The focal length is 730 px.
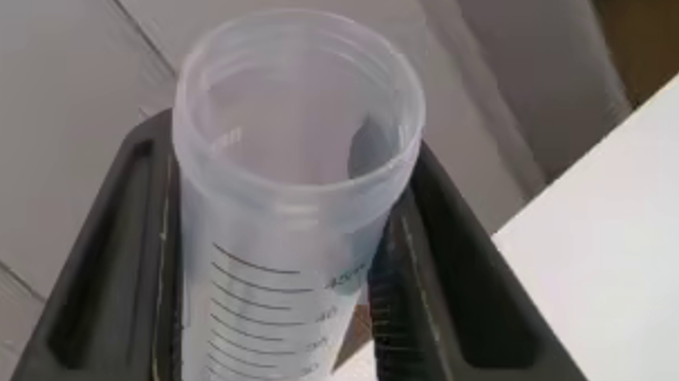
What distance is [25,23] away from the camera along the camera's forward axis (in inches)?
37.04

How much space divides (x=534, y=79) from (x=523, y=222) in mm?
882

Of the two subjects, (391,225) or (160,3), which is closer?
(391,225)

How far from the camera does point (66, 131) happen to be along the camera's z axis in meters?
1.032

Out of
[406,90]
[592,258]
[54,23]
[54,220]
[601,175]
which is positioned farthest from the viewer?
[54,220]

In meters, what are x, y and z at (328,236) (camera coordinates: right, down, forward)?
(-0.002, 0.006, 0.101)

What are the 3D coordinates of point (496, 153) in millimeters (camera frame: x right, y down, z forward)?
(215, -53, 1084)

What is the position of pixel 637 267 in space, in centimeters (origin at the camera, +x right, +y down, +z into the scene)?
(15.3, 4.0, 41.8)

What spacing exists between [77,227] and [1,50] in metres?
0.309

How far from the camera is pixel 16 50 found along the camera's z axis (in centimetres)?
94.9

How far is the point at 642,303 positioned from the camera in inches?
15.90

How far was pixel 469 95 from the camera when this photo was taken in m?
1.014

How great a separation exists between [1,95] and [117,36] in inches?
7.42

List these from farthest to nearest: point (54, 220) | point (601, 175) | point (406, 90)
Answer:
point (54, 220), point (601, 175), point (406, 90)

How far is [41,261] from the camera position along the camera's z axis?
1.095 m

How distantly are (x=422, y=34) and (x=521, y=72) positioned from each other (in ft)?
1.307

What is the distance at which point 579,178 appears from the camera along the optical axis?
1.557ft

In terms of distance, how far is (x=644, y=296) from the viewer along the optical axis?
406mm

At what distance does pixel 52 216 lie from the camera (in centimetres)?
107.5

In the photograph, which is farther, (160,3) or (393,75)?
(160,3)

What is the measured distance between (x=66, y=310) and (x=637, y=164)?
1.414ft

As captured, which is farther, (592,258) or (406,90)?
(592,258)

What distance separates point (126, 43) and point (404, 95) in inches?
39.21
